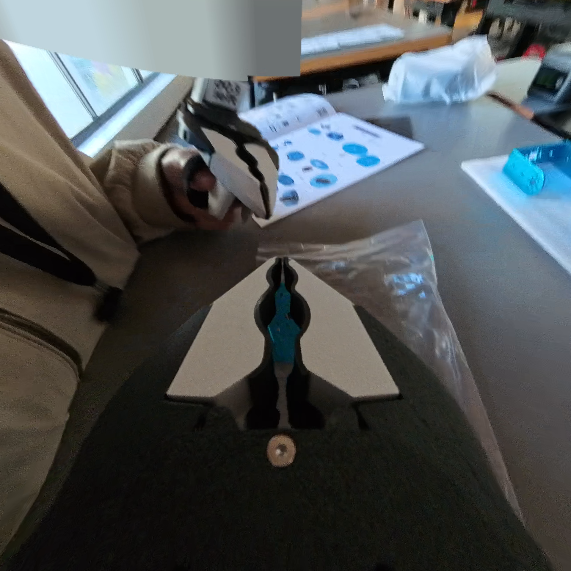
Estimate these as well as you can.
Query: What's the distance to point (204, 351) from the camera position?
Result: 7.7 centimetres
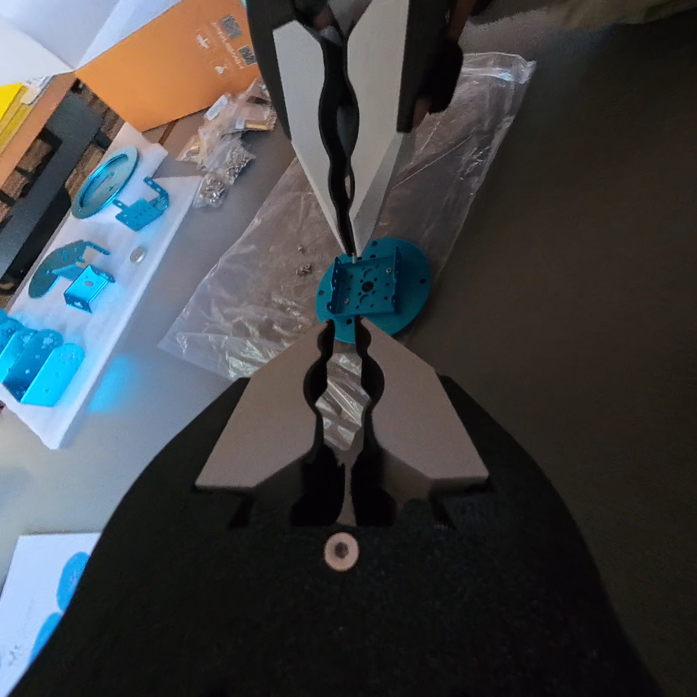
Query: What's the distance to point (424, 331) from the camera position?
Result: 17.2 centimetres
